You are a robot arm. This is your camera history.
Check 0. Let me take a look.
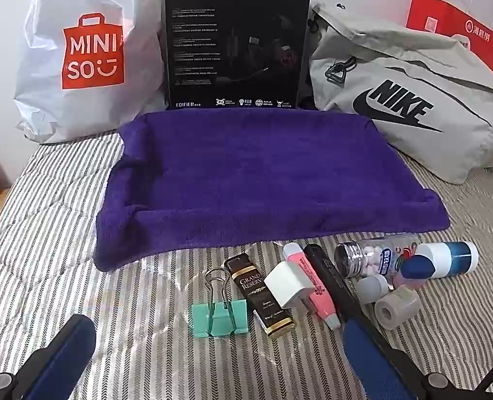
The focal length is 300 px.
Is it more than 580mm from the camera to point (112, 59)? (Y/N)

N

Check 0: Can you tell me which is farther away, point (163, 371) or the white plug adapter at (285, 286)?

the white plug adapter at (285, 286)

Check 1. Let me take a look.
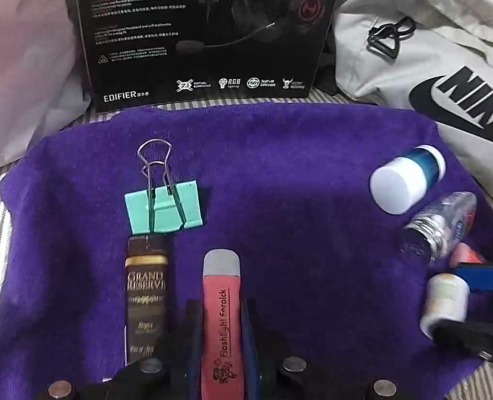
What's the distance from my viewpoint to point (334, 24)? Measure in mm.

256mm

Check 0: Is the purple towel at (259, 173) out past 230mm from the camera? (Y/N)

Y

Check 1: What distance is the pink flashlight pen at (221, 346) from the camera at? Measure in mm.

101mm

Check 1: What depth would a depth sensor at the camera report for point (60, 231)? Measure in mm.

140mm

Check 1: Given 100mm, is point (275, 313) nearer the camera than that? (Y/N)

N

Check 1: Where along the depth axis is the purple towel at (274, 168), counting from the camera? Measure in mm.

211mm

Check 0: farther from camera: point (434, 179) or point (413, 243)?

point (434, 179)

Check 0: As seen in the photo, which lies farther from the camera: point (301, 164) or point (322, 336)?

point (301, 164)

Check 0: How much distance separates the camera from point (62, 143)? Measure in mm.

398mm

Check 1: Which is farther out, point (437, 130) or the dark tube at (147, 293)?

point (437, 130)

